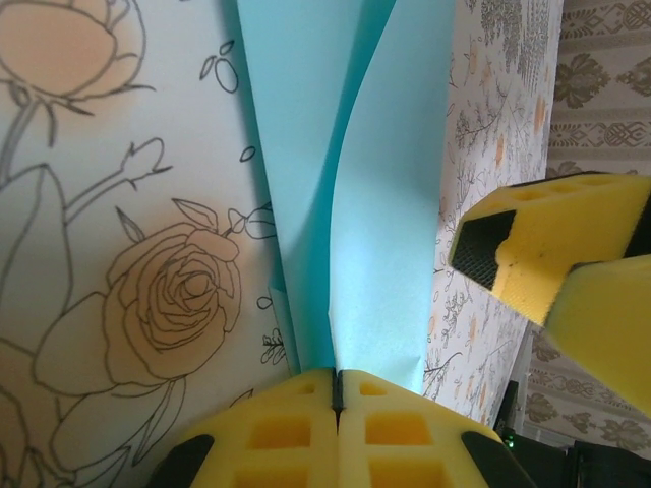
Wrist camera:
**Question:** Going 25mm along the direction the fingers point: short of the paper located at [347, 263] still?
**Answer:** No.

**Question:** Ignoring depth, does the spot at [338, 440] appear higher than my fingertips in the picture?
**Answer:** No.

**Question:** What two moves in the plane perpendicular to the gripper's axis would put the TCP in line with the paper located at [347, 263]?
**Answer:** 3mm to the right and 26mm up.

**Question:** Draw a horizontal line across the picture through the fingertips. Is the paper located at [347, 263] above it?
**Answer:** Yes.

